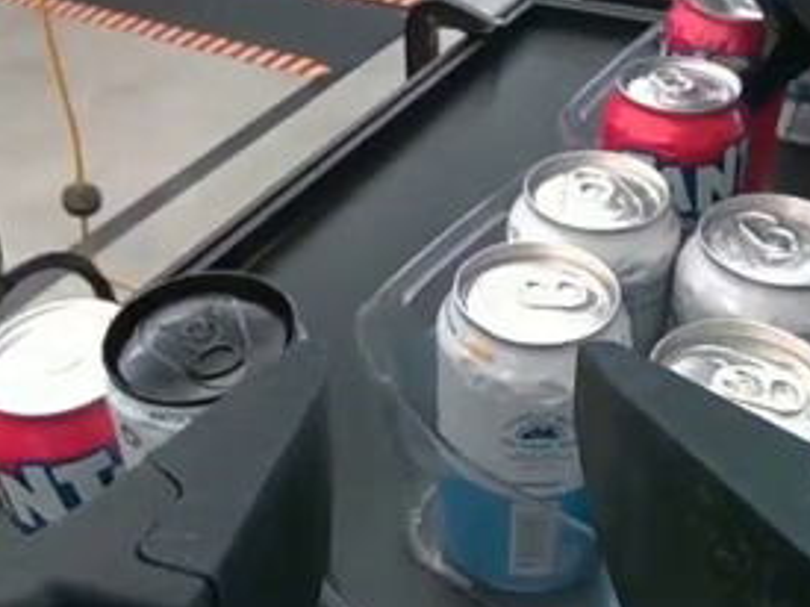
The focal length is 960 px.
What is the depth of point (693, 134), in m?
0.415
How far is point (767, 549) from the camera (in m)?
0.066
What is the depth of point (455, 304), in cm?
31.7
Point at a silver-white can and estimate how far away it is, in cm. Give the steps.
Location: (593, 207)
Edge pixels: (537, 166), (670, 278)
Apparent size = √((670 - 537)² + (278 - 166)²) = 174 px
Physical size ≈ 6.8 cm
Distance = focal length × physical size / apparent size = 960 × 6.8 / 174 = 37.5 cm
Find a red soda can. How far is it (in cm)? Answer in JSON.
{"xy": [717, 16], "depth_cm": 45.4}
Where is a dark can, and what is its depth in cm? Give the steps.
Location: (207, 328)
Edge pixels: (109, 399), (269, 283)
Apparent size = √((269 - 109)² + (399 - 283)²) = 198 px
Physical size ≈ 5.5 cm
Distance = focal length × physical size / apparent size = 960 × 5.5 / 198 = 26.7 cm
